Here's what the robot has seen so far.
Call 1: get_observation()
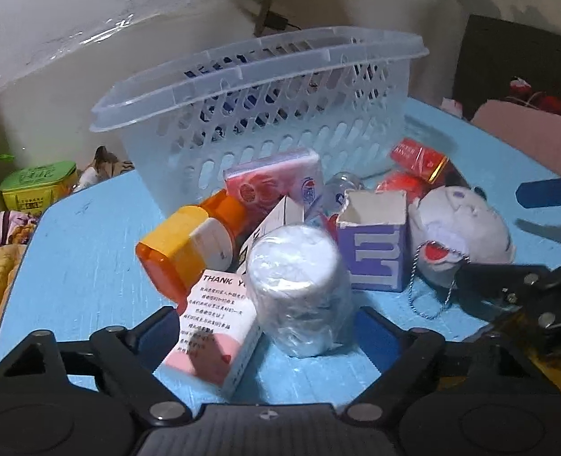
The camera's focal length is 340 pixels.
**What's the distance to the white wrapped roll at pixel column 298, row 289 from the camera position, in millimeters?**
Its depth is about 128mm.

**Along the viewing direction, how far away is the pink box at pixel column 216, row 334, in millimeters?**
Approximately 161mm.

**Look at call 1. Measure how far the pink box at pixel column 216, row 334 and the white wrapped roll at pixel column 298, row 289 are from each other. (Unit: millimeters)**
Around 59mm, point to point.

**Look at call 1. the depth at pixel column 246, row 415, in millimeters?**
That's 58mm.

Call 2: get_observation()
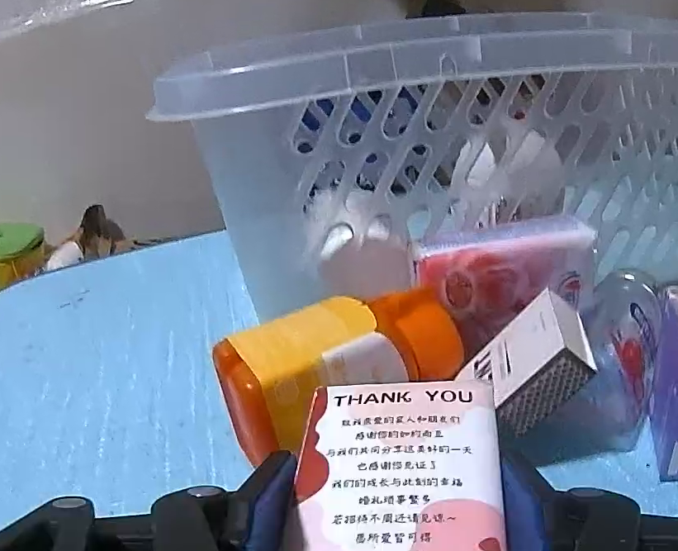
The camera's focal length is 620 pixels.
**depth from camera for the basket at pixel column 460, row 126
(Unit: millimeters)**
I'd estimate 212mm.

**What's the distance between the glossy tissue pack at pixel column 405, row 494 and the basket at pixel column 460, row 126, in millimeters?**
The distance is about 140mm.

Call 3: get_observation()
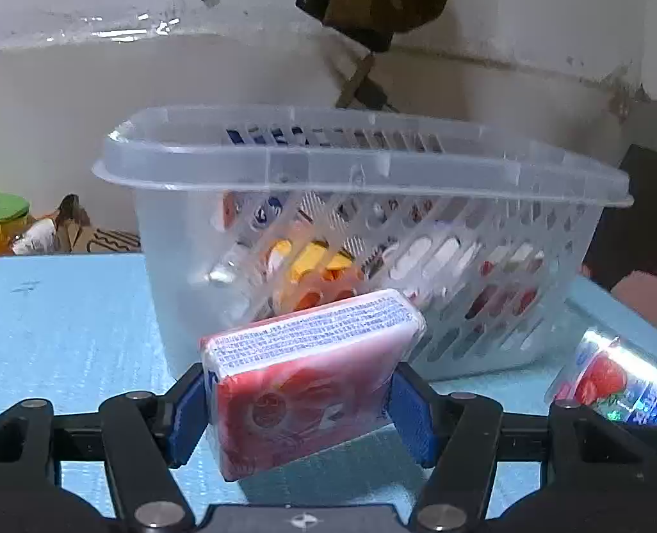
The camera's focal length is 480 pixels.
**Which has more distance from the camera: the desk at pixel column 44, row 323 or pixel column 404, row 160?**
The desk at pixel column 44, row 323 sits farther back.

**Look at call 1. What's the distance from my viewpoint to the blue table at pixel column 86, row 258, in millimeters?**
The depth is 280mm.

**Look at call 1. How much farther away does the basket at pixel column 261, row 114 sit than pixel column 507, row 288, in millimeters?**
By about 105mm.

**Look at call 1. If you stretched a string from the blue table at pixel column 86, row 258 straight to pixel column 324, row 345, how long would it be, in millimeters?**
Somewhere around 241mm.

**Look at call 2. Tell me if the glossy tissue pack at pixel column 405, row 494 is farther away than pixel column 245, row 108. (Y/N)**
N

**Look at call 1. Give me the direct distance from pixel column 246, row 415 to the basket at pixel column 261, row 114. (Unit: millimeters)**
206mm

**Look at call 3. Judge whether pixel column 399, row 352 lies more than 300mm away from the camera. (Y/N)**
N

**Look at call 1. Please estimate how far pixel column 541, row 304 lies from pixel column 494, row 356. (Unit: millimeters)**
About 44mm, straight-line.

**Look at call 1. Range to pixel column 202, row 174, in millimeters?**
It's about 244mm away.

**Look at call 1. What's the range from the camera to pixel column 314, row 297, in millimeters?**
I'd say 131mm.

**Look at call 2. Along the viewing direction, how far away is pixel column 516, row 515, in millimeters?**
Roughly 108mm from the viewpoint.

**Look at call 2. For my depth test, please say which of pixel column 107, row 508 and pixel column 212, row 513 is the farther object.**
Pixel column 107, row 508, it's more distant.

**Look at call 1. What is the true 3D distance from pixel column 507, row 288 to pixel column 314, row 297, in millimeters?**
Approximately 88mm.

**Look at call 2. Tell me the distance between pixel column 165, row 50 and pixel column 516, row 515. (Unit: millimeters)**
Around 1000mm, point to point.

